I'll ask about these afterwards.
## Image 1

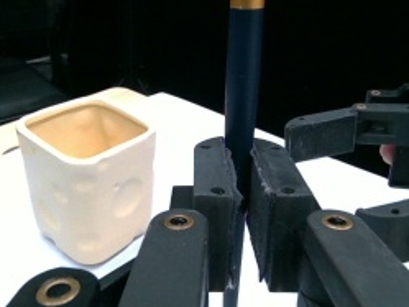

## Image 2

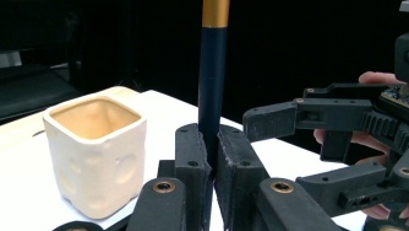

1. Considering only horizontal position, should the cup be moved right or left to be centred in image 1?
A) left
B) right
B
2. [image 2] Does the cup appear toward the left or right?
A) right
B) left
B
